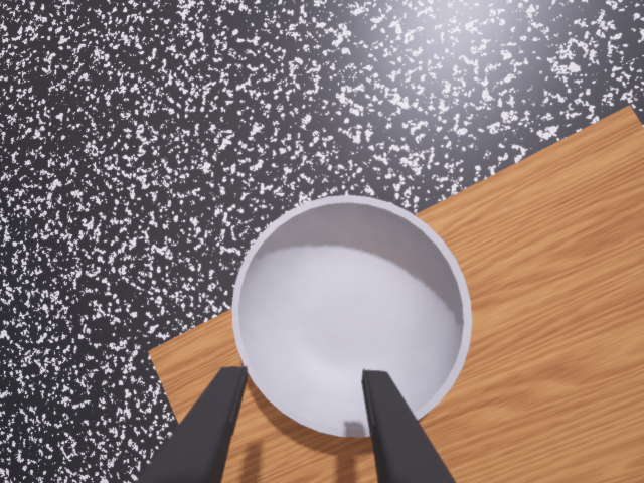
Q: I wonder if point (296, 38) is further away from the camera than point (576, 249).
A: yes
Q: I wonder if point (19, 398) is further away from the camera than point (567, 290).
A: yes
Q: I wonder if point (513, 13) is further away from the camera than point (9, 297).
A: no
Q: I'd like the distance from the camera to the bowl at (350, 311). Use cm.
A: 16.6 cm
